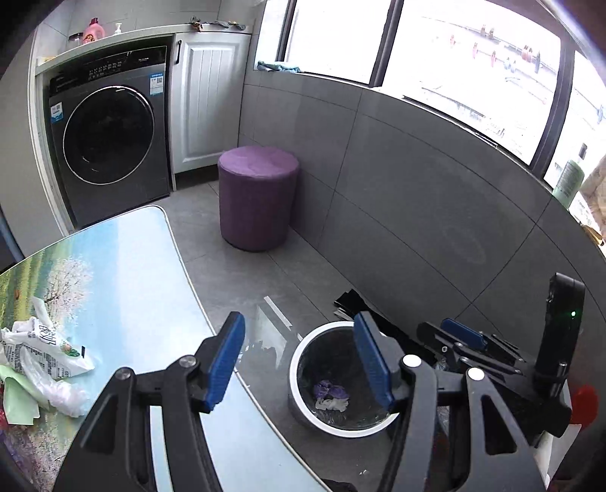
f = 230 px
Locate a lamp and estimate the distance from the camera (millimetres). can't see any lamp
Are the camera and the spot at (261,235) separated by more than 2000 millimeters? nope
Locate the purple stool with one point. (258,196)
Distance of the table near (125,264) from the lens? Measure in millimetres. 241 millimeters
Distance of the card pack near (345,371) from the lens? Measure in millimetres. not found
